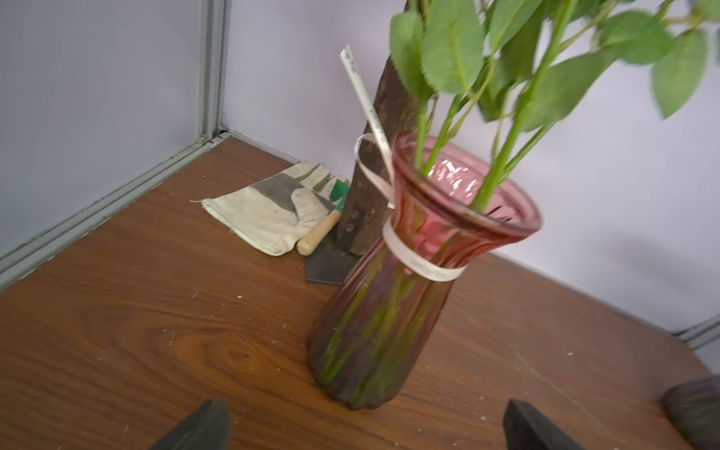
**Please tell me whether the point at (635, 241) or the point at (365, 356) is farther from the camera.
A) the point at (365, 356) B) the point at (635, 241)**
B) the point at (635, 241)

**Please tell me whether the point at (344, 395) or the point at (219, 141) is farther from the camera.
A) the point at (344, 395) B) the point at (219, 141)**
B) the point at (219, 141)

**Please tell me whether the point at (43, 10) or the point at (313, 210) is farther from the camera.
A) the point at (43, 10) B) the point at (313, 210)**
B) the point at (313, 210)

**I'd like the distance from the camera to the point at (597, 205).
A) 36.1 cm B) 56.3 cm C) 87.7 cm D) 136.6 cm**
B) 56.3 cm

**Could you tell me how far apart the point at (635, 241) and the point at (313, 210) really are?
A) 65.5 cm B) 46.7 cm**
A) 65.5 cm

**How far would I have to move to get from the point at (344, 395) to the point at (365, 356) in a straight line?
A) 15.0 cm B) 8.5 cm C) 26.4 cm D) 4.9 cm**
D) 4.9 cm

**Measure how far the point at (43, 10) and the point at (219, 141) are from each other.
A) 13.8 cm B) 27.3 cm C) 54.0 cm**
B) 27.3 cm

